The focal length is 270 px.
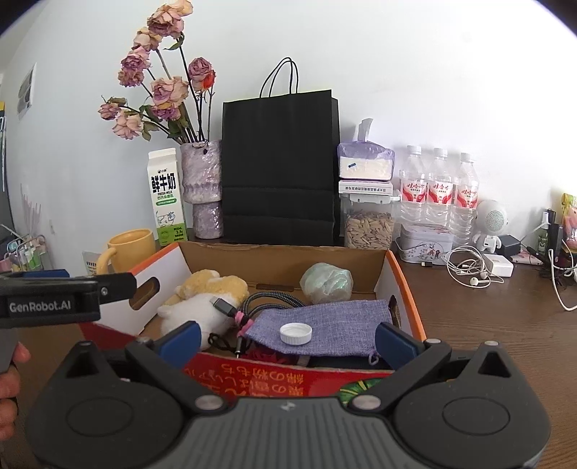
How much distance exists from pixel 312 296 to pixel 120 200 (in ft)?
2.892

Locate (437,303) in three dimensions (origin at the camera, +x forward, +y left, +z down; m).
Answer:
(0.345, -0.218, 0.062)

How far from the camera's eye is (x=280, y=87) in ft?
1.770

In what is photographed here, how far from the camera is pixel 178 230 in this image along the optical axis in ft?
1.997

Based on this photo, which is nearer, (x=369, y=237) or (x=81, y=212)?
(x=369, y=237)

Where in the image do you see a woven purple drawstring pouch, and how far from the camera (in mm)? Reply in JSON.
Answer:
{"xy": [335, 325], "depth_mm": 254}

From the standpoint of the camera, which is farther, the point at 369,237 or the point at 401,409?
the point at 369,237

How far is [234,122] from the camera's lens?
0.518 meters

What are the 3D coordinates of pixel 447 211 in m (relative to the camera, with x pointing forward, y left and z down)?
(0.499, -0.342, -0.105)

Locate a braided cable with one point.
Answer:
(267, 303)

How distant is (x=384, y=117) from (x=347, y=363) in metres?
0.525

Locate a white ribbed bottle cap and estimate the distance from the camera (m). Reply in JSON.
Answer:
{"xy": [296, 333], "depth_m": 0.237}

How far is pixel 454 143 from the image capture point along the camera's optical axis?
0.475 metres

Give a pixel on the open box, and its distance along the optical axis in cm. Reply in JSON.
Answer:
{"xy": [404, 285], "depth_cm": 25.4}

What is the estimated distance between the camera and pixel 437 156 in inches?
19.00

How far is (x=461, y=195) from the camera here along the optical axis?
47.4 centimetres

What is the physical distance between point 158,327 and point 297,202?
13.90 inches

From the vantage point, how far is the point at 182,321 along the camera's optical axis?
24.5 centimetres

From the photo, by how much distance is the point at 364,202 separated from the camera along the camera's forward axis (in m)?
0.468

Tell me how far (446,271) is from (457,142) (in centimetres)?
29.9

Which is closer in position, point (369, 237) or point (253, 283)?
point (253, 283)
